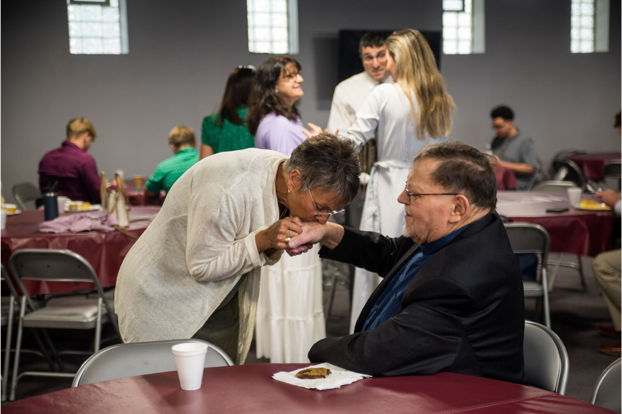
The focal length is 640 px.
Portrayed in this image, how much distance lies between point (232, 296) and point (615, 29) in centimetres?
979

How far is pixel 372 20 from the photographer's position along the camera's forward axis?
29.4 ft

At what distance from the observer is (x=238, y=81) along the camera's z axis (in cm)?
373

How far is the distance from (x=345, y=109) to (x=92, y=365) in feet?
10.1

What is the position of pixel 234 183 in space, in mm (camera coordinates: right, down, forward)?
(-225, -69, 1871)

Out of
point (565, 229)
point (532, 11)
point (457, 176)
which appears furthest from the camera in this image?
point (532, 11)

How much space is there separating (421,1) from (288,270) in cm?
689

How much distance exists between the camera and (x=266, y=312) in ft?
11.5

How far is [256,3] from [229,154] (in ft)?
24.0

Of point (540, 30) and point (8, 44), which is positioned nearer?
point (8, 44)

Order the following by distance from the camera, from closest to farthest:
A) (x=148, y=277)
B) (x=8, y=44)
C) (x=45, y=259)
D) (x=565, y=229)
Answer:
(x=148, y=277)
(x=45, y=259)
(x=565, y=229)
(x=8, y=44)

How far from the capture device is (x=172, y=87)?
8.54 m

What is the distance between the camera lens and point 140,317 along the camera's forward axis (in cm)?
204

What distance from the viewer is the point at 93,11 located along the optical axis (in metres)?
8.36

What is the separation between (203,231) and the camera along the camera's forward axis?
1.84 metres

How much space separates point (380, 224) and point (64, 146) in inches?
122

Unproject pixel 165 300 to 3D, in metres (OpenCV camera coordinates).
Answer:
(-0.46, 0.30, 2.03)

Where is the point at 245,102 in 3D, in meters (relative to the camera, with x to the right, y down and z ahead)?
(-0.39, -0.62, 3.79)

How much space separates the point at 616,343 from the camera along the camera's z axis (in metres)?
3.94

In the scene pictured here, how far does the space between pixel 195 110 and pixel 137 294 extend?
22.6 ft

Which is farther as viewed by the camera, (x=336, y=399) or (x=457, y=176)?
(x=457, y=176)

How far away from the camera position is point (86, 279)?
318cm

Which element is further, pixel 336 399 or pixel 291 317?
pixel 291 317
